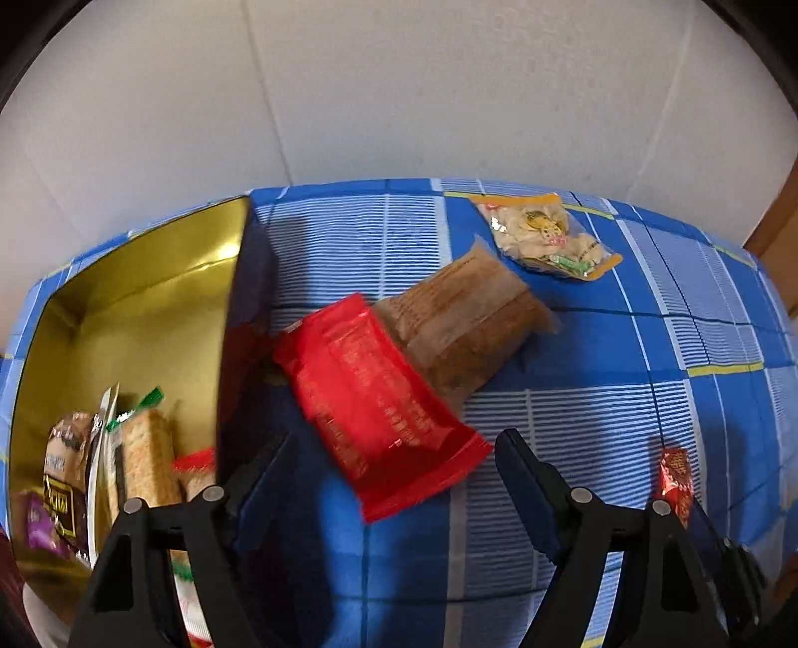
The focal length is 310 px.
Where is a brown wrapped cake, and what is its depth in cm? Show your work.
Position in the image: (464, 319)
Endpoints: (426, 278), (503, 363)
Size in the image = sqrt((503 - 426)^2 + (363 - 278)^2) = 115 px
Real size: about 5.9 cm
Depth = focal length * real size / size in the image = 310 * 5.9 / 115 = 15.9 cm
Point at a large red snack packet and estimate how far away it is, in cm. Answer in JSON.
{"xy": [379, 399], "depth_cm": 13.1}
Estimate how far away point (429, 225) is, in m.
0.205
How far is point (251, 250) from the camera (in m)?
0.148
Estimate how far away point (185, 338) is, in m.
0.173
